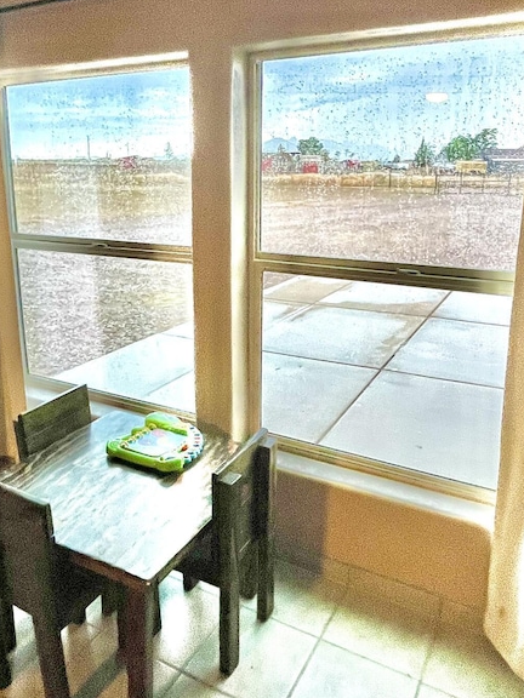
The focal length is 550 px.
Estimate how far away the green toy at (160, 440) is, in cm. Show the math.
Opposite edges: (110, 440), (195, 462)
Physical span ≈ 28.6 cm
Apparent span = sqrt((195 - 110)^2 + (462 - 440)^2) = 88 px
Distance from the camera = focal length * physical span / apparent span = 550 * 28.6 / 88 = 178.8 cm
